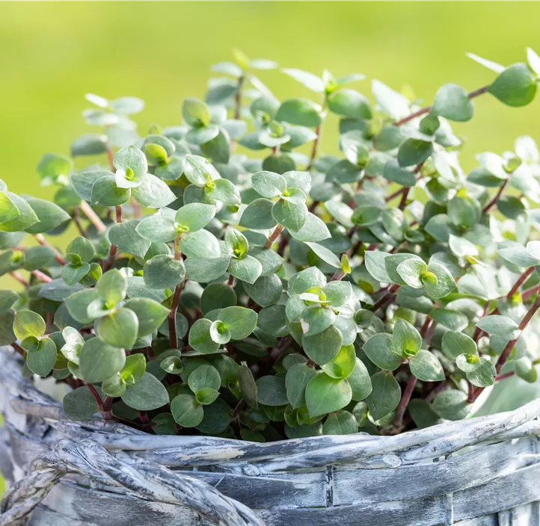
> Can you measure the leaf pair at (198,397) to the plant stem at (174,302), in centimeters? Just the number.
2.5
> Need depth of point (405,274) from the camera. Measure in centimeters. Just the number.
27.5
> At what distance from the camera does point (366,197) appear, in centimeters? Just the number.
32.9
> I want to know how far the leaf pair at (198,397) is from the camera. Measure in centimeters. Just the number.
27.4
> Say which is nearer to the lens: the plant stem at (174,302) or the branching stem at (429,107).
plant stem
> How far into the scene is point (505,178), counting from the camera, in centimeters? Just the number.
32.6
